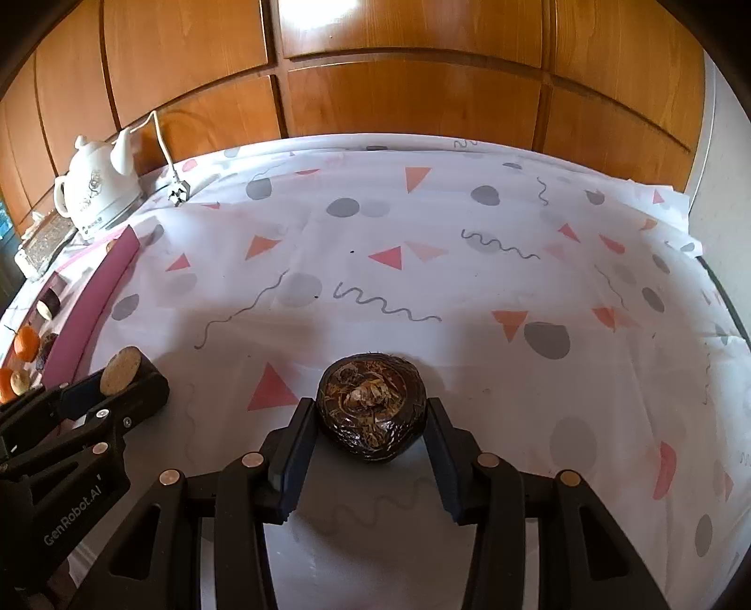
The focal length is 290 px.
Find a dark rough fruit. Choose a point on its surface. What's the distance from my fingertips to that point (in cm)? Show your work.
Where the fingertips would meet: at (371, 407), depth ≈ 12.9 cm
Dark rough fruit: at (371, 397), depth ≈ 10.5 cm
Forward = object depth - fingertip depth = 10.5 - 12.9 = -2.4 cm
Right of the fingertips ≈ 0.0 cm
Down from the fingertips ≈ -1.1 cm
Distance = √(forward² + right² + down²) = √((-2.4)² + 0.0² + (-1.1)²) = 2.6 cm
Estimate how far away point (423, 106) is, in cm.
31.1
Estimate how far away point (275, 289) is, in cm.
18.4
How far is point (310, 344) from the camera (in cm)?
15.3
